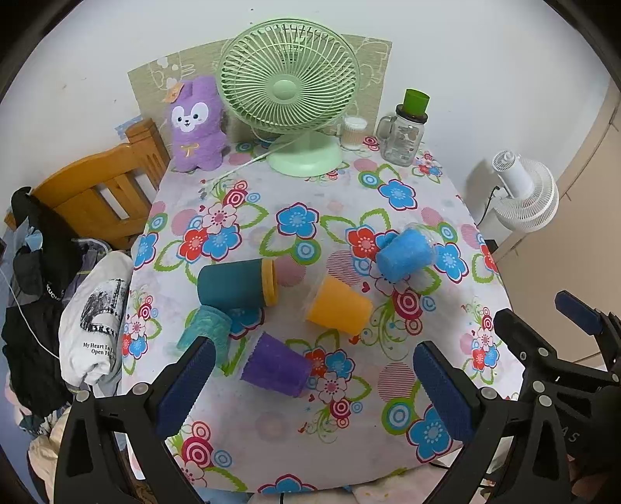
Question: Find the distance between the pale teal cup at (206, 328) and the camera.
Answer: 26.8 cm

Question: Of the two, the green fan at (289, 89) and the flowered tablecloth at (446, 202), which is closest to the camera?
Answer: The green fan

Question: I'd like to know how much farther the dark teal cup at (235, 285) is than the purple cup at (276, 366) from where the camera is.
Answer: 5.2 cm

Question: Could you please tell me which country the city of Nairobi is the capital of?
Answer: Kenya

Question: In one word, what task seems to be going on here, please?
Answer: Tidying

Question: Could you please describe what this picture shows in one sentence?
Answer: Robotic grippers reach toward a table with a floral cloth, which holds several colourful cups, a fan, a purple plush toy and a glass jar with a green lid.

